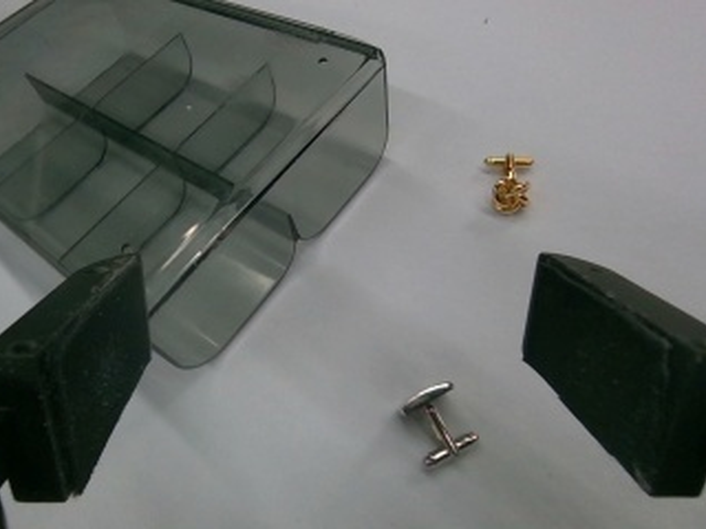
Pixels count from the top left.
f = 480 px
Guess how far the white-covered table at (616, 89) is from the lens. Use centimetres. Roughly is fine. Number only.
20

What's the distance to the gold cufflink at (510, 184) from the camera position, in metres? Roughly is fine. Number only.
0.18

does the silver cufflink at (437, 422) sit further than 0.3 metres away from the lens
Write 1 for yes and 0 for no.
0

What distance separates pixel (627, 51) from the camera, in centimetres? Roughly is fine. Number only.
21

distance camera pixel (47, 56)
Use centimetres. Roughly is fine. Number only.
23

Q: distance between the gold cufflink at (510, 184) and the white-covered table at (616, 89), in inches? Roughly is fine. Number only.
3

